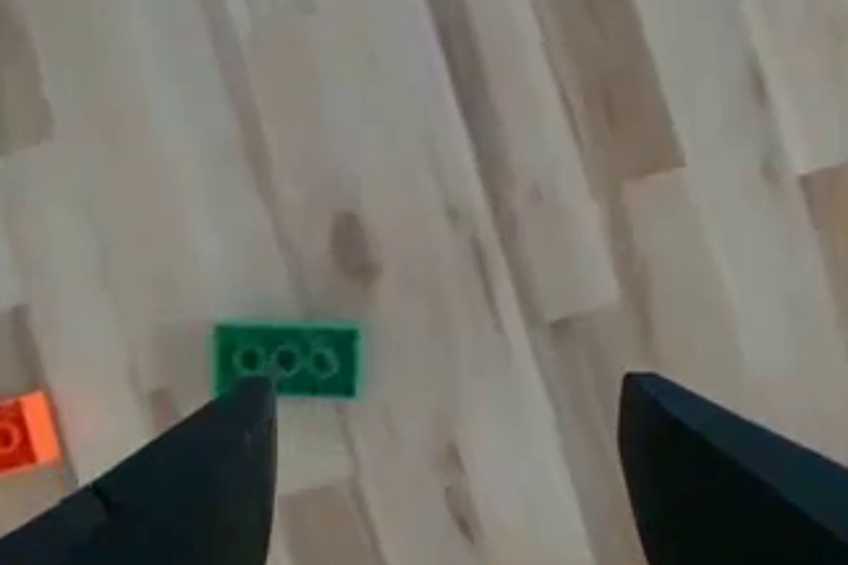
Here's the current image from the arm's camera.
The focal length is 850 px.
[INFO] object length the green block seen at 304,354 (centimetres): 7
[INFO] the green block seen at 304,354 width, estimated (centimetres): 3
